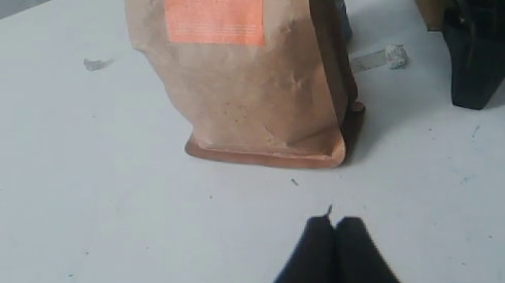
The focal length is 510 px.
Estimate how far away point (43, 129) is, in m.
0.42
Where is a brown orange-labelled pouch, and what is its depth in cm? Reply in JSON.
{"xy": [232, 14], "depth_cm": 25.0}
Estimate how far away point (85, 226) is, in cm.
32.6
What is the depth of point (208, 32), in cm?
25.6
